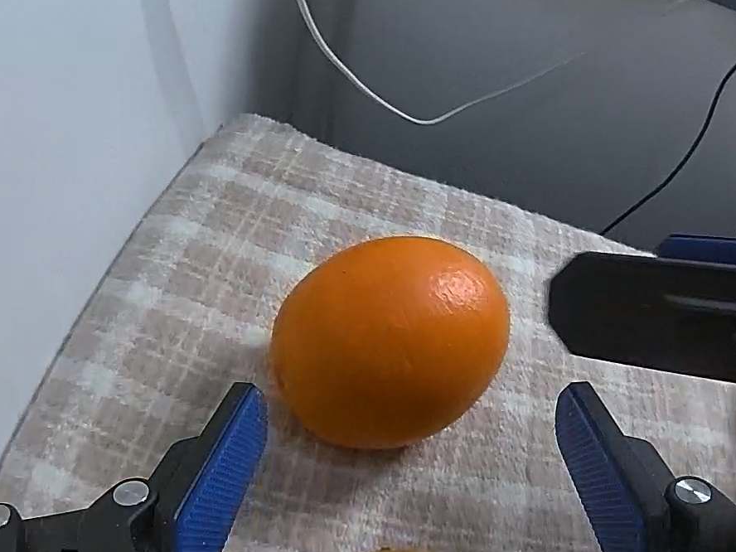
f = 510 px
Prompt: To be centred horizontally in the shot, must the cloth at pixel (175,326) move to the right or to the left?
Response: right

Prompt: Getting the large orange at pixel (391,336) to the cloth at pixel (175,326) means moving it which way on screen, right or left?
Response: left

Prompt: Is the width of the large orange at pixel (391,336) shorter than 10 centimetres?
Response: yes

